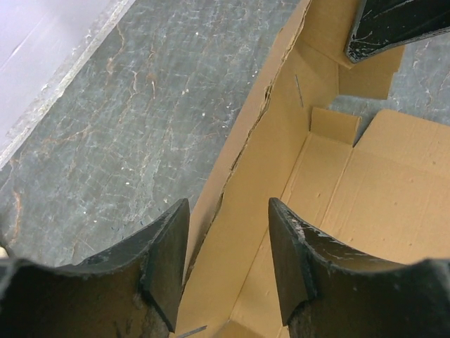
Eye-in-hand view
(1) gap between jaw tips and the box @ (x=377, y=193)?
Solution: approx 9.9 in
